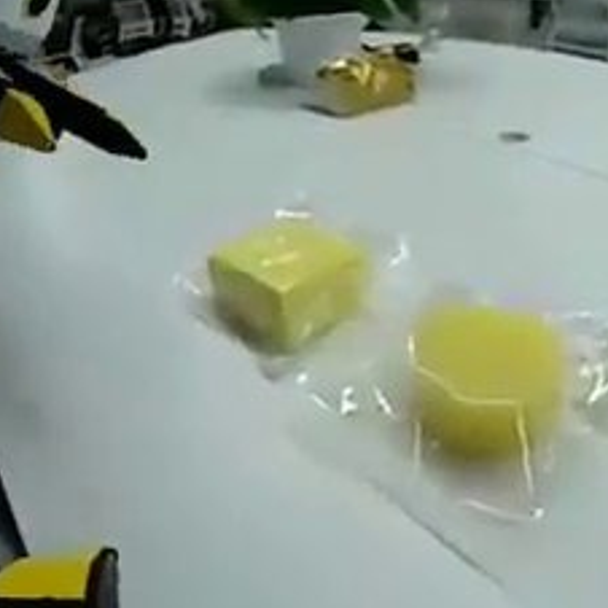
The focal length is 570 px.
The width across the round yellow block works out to 69 millimetres.
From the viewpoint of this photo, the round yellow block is 259 millimetres away.
